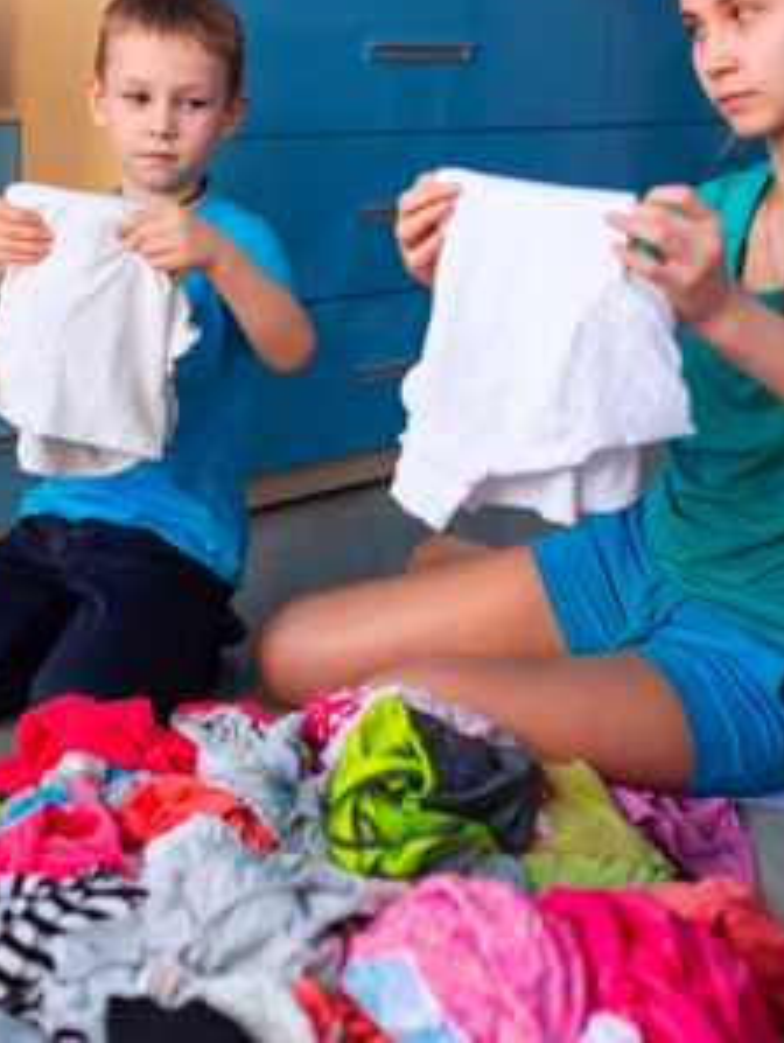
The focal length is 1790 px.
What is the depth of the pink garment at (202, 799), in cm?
137.2
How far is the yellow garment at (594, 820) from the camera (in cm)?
139.2
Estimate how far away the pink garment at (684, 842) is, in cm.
147.3
